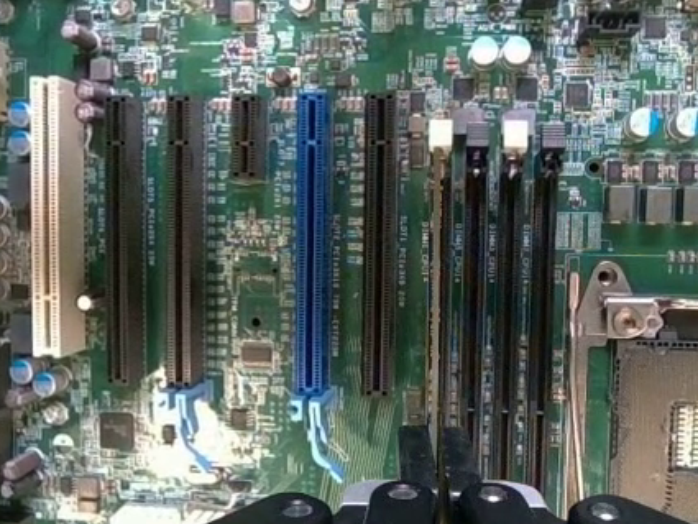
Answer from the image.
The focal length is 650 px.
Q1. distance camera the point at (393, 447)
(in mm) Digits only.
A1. 199

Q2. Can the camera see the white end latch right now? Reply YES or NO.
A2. YES

